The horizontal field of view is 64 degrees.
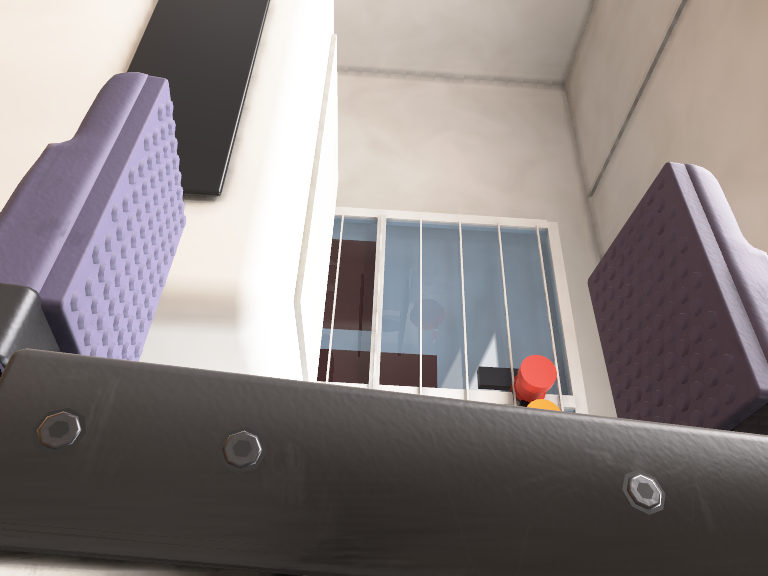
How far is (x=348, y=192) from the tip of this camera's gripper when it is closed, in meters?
3.037

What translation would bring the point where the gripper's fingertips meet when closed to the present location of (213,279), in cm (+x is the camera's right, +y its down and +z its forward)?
(-18.1, 1.1, 50.4)

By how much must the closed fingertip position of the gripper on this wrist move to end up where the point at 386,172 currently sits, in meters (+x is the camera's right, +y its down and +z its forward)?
(0.008, -0.586, 3.090)

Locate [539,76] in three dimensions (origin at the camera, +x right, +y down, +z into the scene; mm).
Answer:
(930, -1265, 3673)

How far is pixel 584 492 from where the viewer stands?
6.6cm

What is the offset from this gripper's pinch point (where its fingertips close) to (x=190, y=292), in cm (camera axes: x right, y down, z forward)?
(-20.3, 2.5, 49.9)

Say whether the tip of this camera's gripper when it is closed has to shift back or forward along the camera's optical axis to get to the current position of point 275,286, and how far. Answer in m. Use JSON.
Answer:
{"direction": "forward", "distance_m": 0.527}

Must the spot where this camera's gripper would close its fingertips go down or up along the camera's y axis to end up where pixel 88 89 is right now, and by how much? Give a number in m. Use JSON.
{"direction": "up", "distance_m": 0.235}

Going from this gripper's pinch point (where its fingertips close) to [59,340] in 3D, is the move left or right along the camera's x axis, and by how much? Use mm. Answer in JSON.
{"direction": "left", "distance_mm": 49}

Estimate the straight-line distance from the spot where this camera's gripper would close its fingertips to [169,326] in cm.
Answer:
56.2

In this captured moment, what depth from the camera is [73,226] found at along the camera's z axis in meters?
0.085

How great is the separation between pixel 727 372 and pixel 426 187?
3130mm

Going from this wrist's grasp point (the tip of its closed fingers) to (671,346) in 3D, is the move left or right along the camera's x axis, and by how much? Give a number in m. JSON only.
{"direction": "right", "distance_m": 0.046}

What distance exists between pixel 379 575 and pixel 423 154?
3345 mm

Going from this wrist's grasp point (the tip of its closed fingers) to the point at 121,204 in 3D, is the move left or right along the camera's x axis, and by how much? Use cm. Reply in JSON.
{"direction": "left", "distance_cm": 4.6}

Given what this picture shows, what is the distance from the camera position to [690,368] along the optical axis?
0.104m

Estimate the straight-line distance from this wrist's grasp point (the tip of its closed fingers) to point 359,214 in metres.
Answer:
2.779

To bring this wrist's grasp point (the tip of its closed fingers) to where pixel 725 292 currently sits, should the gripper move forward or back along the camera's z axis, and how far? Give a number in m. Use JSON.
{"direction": "back", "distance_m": 0.031}

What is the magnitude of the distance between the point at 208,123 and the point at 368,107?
288.3cm

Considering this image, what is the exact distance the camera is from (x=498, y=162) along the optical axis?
3.308m
